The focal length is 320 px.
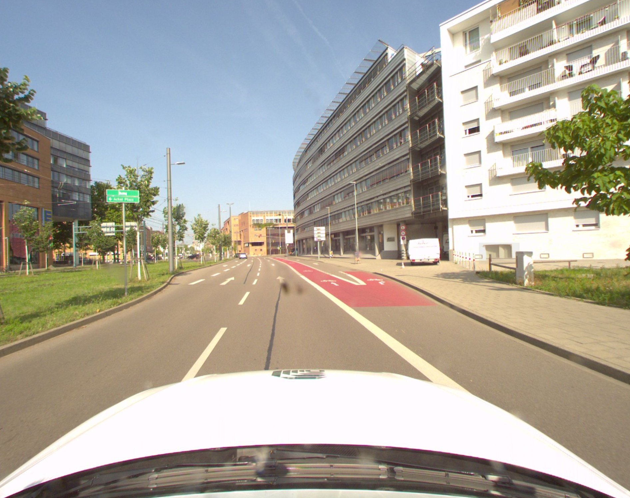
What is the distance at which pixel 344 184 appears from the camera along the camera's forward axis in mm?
49989

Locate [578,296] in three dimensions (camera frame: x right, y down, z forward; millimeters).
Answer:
(6491, 1169, 8487)

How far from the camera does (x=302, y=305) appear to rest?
9130 mm

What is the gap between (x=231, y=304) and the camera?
372 inches

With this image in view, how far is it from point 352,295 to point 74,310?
8133mm

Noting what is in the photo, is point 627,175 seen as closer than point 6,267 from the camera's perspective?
Yes

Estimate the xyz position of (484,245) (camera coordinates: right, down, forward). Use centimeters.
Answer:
(1447, -29, 2885)

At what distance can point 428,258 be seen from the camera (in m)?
25.5

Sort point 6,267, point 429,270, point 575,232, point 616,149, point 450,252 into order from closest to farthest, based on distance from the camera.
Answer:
point 616,149 → point 429,270 → point 575,232 → point 450,252 → point 6,267

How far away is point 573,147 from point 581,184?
102 cm

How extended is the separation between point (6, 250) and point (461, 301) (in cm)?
5288

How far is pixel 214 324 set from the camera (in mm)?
6891

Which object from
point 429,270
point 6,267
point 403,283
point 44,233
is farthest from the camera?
point 44,233

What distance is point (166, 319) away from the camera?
24.0 feet

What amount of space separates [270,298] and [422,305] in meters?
4.63

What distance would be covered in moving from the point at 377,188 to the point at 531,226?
1746 centimetres

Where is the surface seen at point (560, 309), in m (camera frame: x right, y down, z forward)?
(5.12, 1.25, 7.16)

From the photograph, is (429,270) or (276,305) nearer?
(276,305)

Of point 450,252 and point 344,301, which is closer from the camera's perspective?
point 344,301

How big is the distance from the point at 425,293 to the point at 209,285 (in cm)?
973

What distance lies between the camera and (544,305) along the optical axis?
301 inches

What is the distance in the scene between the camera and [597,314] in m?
6.60

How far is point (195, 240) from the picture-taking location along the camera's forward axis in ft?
126
